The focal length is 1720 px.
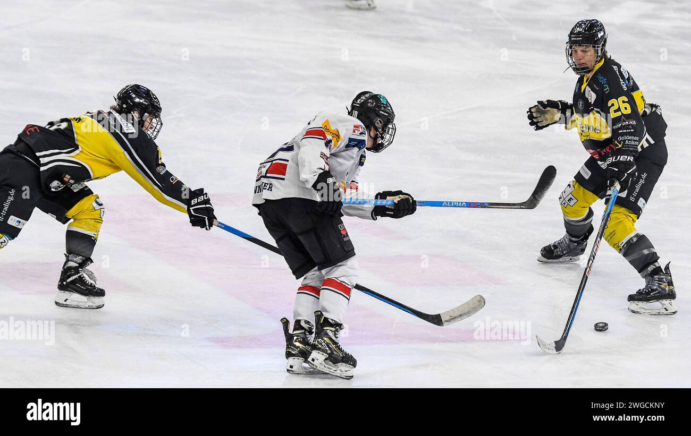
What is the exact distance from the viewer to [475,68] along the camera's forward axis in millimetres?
18391

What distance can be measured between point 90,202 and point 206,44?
31.6ft

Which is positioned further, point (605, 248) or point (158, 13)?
point (158, 13)

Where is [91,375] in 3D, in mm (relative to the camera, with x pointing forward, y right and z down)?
(7316, -1085, 671)

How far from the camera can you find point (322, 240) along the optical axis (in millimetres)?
7633

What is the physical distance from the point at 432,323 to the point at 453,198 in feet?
13.6

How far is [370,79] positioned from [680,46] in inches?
177

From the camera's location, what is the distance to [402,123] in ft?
51.9

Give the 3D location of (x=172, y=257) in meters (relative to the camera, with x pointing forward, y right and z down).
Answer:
(10.70, -1.08, 0.25)

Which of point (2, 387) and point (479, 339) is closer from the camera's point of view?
point (2, 387)

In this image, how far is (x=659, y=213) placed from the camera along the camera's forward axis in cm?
1255

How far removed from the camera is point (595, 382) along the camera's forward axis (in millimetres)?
7516

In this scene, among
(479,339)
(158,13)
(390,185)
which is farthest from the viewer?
(158,13)

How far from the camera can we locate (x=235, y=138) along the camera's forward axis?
14812 mm

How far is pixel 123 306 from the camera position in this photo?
9.22 meters

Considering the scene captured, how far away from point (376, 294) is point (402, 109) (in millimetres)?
8273

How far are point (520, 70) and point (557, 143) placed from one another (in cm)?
330

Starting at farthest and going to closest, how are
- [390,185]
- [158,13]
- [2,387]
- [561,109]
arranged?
[158,13]
[390,185]
[561,109]
[2,387]

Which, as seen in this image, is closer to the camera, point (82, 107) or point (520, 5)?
point (82, 107)

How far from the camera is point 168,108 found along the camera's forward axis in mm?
15734

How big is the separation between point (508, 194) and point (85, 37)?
7.01 meters

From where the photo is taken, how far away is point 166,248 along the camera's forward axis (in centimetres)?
1097

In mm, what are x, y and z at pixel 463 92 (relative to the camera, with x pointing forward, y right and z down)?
(17281, 1191, -1269)
